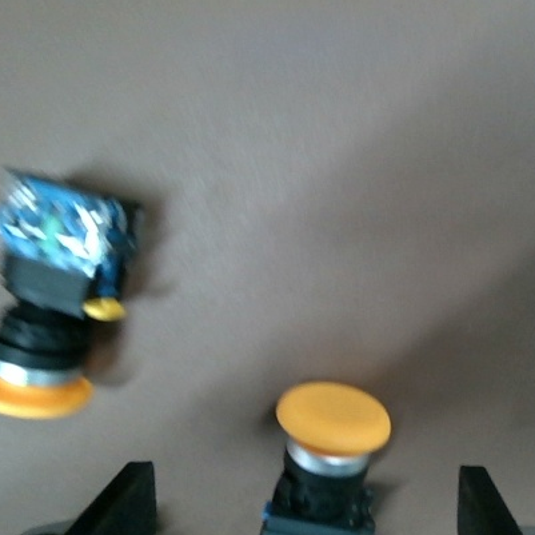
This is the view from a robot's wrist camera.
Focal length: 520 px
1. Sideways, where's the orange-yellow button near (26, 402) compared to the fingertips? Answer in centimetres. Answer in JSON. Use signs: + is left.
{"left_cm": 9.1}
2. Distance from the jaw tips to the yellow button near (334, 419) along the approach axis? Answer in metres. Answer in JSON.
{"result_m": 0.012}
